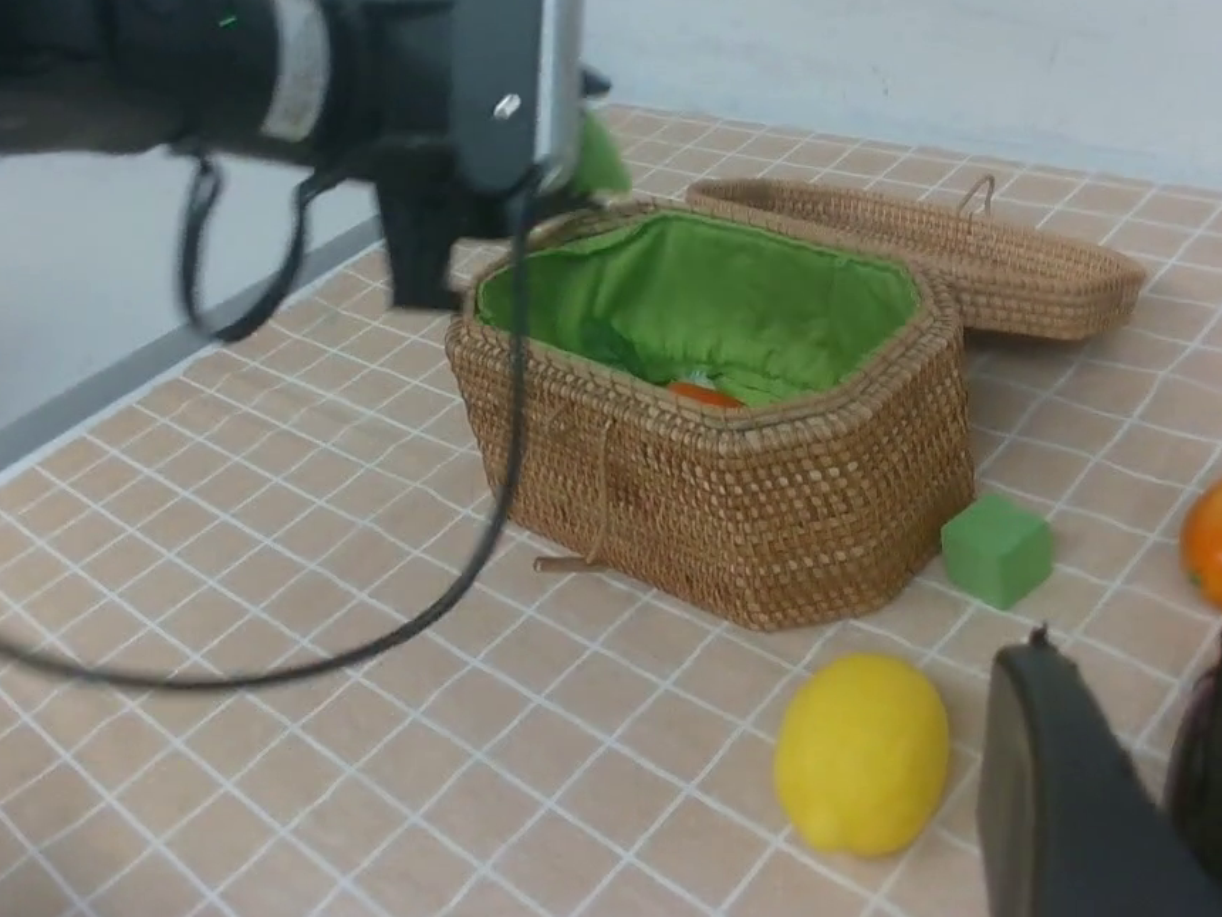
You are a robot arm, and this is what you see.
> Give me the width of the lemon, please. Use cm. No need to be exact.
approximately 7 centimeters
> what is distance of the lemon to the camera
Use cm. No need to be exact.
approximately 50 centimeters
